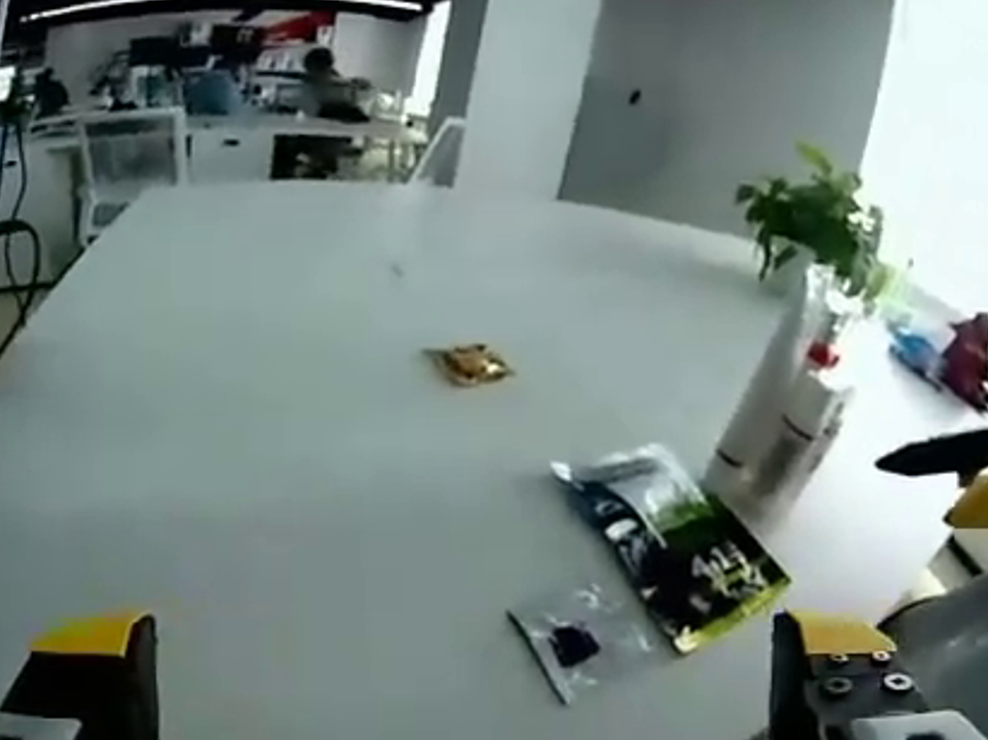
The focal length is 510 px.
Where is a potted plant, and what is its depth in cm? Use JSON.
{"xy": [816, 217], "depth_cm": 82.9}
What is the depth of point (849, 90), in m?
1.696
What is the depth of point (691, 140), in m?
2.710
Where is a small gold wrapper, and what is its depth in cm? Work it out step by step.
Position in the image: (467, 366)
Edges: (438, 369), (505, 361)
Apparent span = √((505 - 438)² + (369 - 361)²) = 67 px
Real span ≈ 6.4 cm
Depth = focal length · real span / apparent span = 510 · 6.4 / 67 = 48.7 cm
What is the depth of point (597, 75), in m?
3.240
